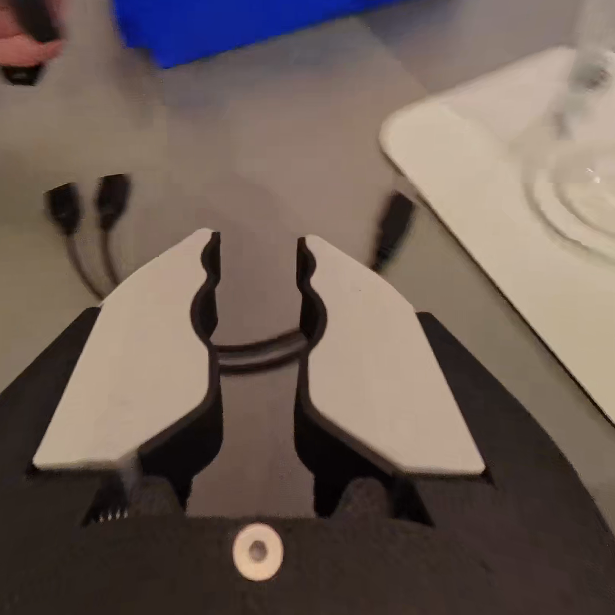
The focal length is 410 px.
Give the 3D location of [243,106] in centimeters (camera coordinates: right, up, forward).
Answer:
(-4.7, 14.8, 28.3)

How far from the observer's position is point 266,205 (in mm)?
245

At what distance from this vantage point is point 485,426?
0.077 m

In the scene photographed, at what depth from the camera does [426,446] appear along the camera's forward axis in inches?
2.86

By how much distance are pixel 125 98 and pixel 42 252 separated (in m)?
0.144

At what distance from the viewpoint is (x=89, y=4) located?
1.163 feet

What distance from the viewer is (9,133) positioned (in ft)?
0.932

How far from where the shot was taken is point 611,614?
0.058m

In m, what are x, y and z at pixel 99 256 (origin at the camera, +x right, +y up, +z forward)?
(-0.126, 0.032, 0.234)

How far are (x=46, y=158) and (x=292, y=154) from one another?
18.0 cm

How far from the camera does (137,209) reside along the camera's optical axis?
247mm

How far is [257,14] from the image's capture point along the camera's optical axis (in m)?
0.292

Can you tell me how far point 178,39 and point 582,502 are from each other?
0.349m

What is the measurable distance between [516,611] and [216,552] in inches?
1.34

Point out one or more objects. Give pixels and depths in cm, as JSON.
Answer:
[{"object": "white base plate", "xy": [566, 302], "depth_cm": 20.9}, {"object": "grey table", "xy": [245, 115], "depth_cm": 27.8}]
